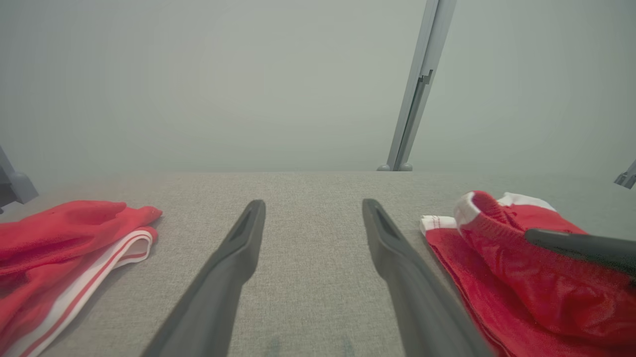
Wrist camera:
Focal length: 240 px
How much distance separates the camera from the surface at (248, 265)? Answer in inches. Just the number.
3.2
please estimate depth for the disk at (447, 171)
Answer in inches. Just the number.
No disk visible
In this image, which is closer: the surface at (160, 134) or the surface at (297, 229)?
surface at (297, 229)
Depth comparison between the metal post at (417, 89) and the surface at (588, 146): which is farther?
surface at (588, 146)
